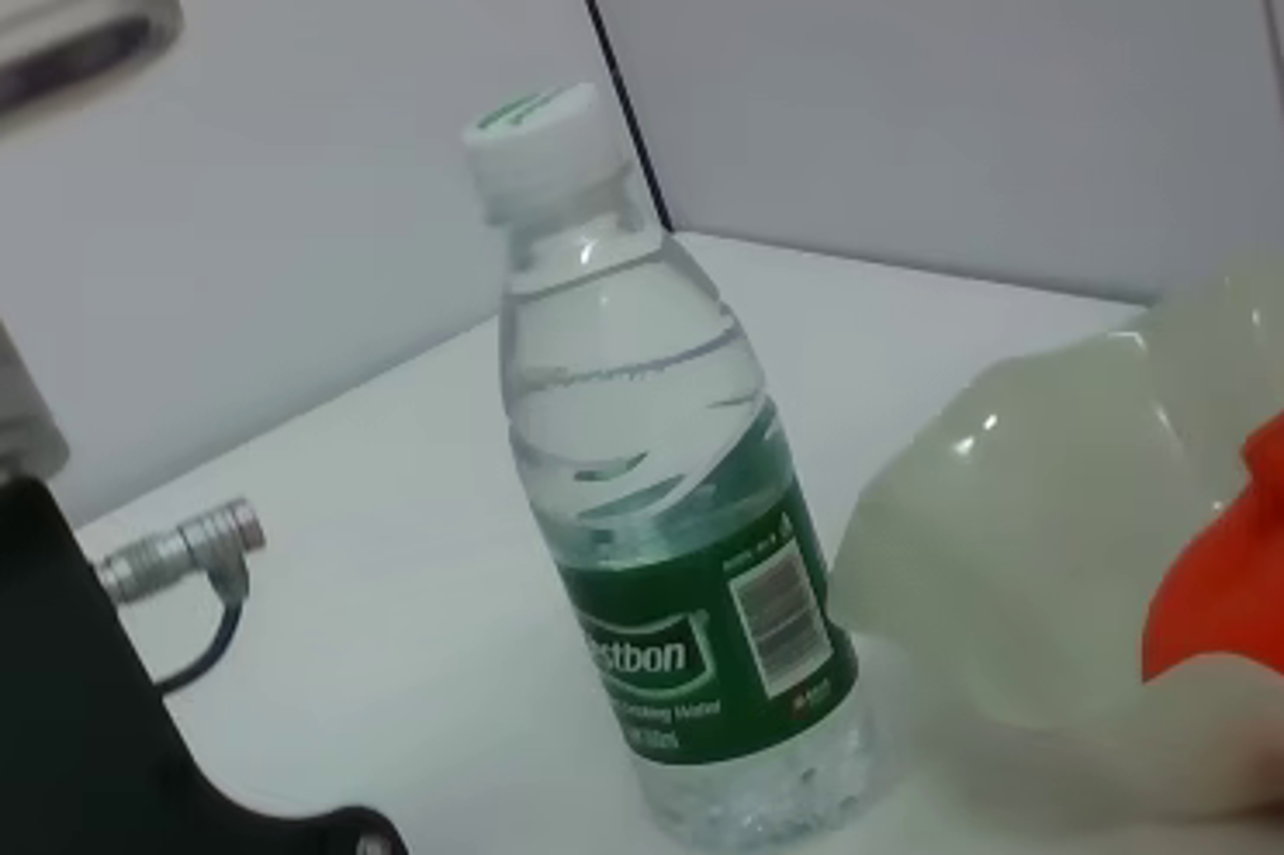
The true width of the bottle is 6 centimeters.
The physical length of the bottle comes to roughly 18 centimeters.
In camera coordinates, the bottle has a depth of 45 centimeters.
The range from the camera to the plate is 53 centimeters.
